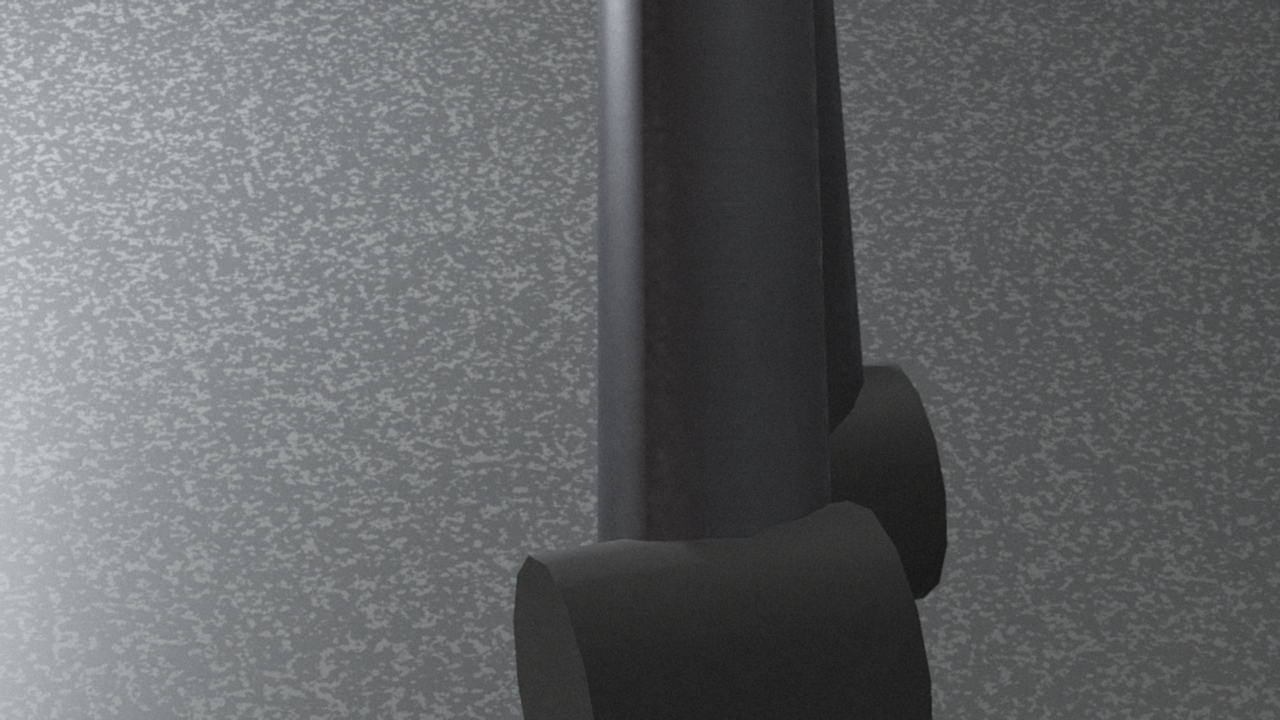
[request] How much distance separates the camera from the surface at (582, 19)?
[reply] 5.4 feet
[request] Find the depth of the surface at (1217, 196).
[reply] 4.9 feet
[request] Please tell me the depth of the surface at (956, 551) as seen from the camera.
[reply] 4.2 feet
[request] The surface at (572, 69) is how far from the camera?
[reply] 5.2 feet
[request] What's the z-distance of the surface at (861, 496) from the camera?
[reply] 3.4 feet
[request] Please tell me the depth of the surface at (602, 21) as seen from the camera.
[reply] 3.0 feet
[request] How far back from the lens is the surface at (934, 539)?
[reply] 3.4 feet
[request] What's the 3D distance the surface at (861, 496) to the surface at (572, 69)?
[reply] 2.0 feet
